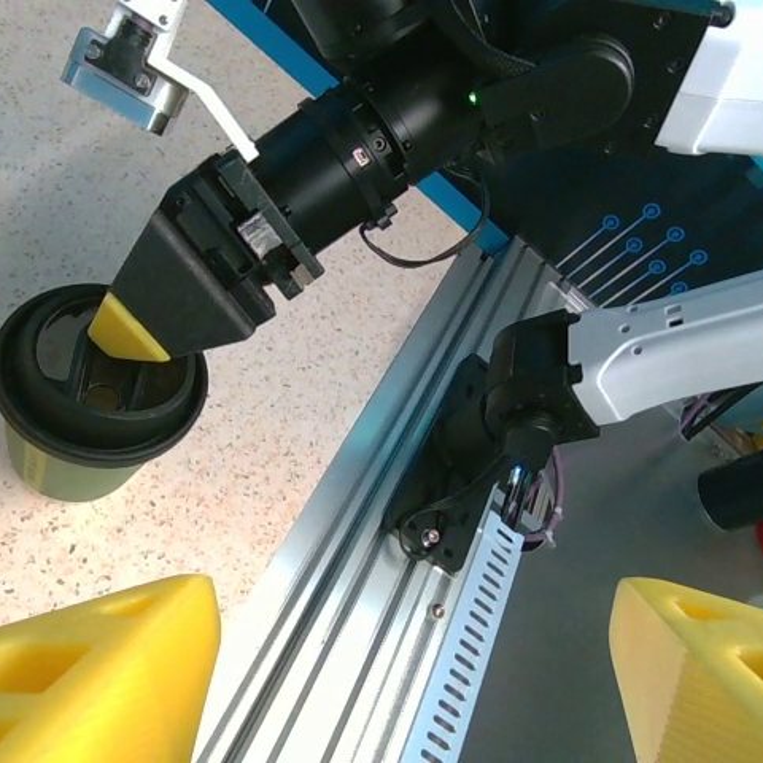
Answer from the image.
required lateral move for the takeout coffee at [64, 453] - left
gripper advance to level with the takeout coffee at [64, 453] - 5.6 in
